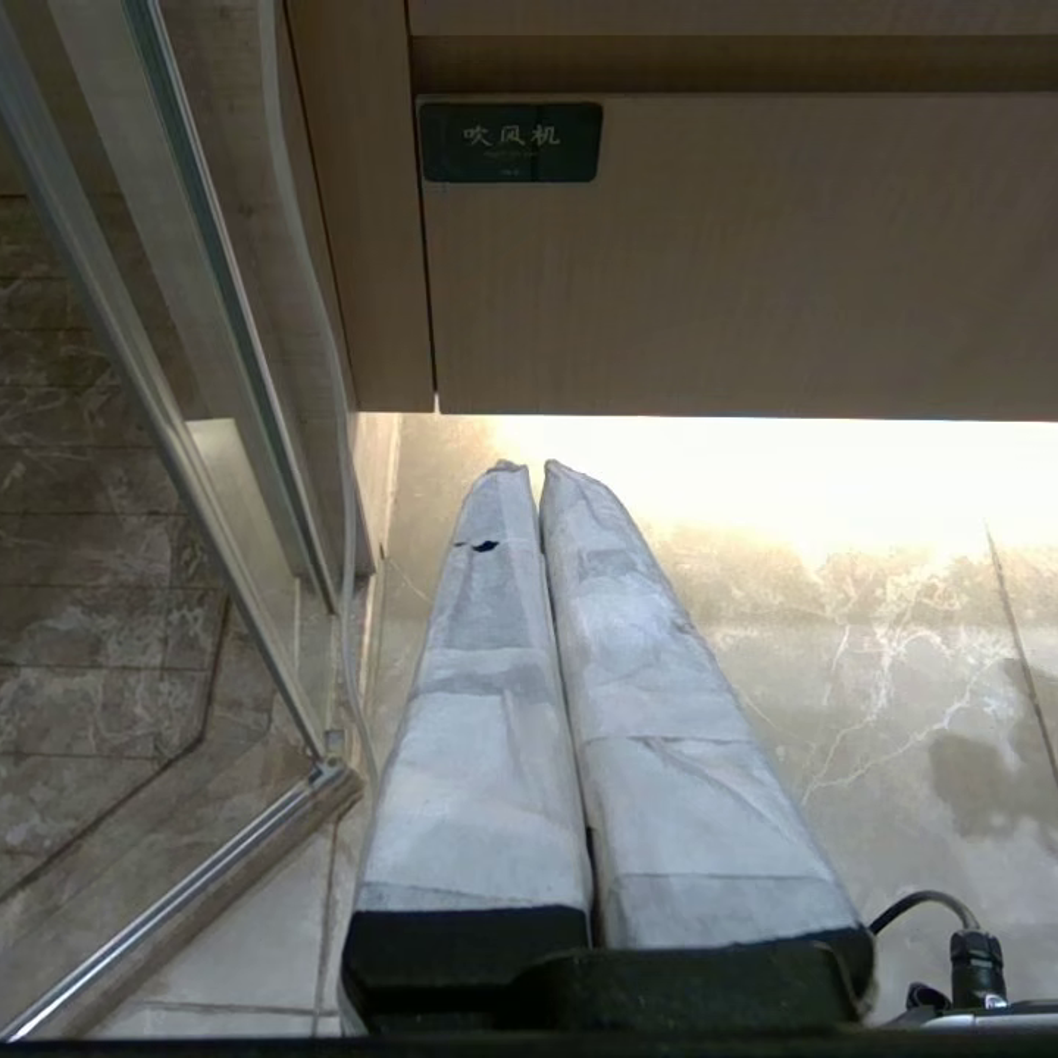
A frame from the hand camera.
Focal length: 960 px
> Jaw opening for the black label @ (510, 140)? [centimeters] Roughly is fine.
4 cm
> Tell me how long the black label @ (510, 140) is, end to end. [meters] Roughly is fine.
0.10 m
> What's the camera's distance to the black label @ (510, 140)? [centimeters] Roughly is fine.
50 cm
